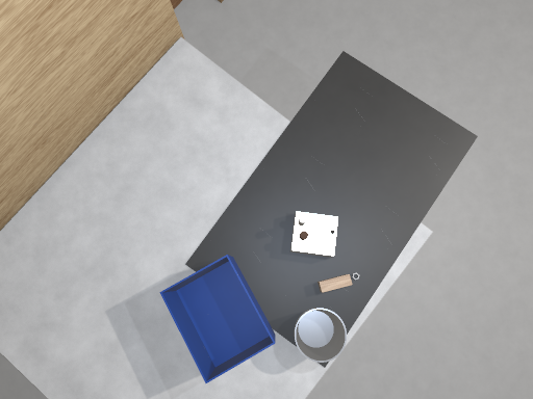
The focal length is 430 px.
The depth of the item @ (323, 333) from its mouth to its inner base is 3.3 inches.
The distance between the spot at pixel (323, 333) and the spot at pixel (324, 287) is 3.6 inches.
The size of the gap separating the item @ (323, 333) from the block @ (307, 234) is 3.8 inches.
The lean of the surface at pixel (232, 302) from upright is 90 deg.
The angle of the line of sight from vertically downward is 10 deg.
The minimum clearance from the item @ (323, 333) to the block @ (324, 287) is 1.1 inches.
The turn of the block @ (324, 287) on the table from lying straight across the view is 14 deg.
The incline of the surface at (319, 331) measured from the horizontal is 0 deg.
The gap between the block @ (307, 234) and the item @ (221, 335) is 4.1 inches.
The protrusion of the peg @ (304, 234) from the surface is 1.0 inches.
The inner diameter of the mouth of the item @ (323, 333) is 3.4 inches.
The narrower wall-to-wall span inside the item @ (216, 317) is 5.0 inches.
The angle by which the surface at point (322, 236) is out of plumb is 90 deg.
